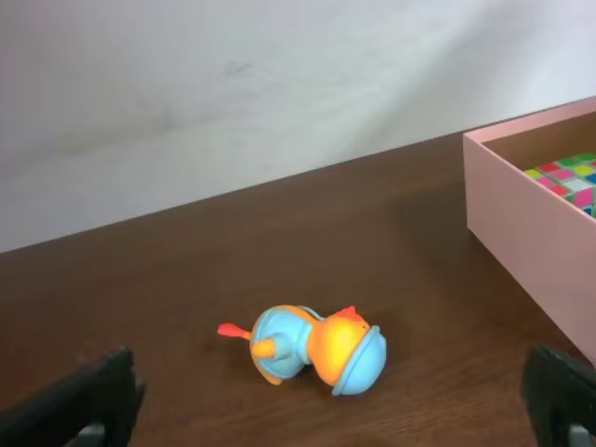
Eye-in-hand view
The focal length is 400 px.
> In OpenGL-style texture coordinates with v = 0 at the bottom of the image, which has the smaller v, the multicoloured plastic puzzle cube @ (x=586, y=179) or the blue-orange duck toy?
the blue-orange duck toy
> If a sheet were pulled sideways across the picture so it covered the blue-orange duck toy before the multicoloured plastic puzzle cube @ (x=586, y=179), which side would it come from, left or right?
left
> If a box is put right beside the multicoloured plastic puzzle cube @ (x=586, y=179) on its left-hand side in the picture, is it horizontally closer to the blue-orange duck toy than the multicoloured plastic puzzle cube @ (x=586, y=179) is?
yes
